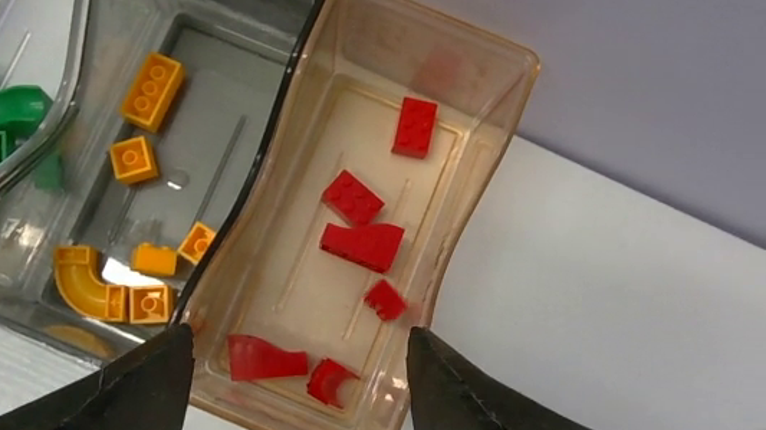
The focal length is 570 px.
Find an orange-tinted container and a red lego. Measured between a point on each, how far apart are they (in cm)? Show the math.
Orange-tinted container: pixel (381, 49), depth ≈ 23.5 cm
Red lego: pixel (349, 197), depth ≈ 24.8 cm
Gap in the image plane ≈ 6.2 cm
Depth gap = 24.8 - 23.5 = 1.3 cm
Total distance = √(gap in the image plane² + depth gap²) = √(6.2² + 1.3²) = 6.3 cm
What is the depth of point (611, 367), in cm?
25.3
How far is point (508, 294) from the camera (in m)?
0.26
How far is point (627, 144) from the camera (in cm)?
23.8
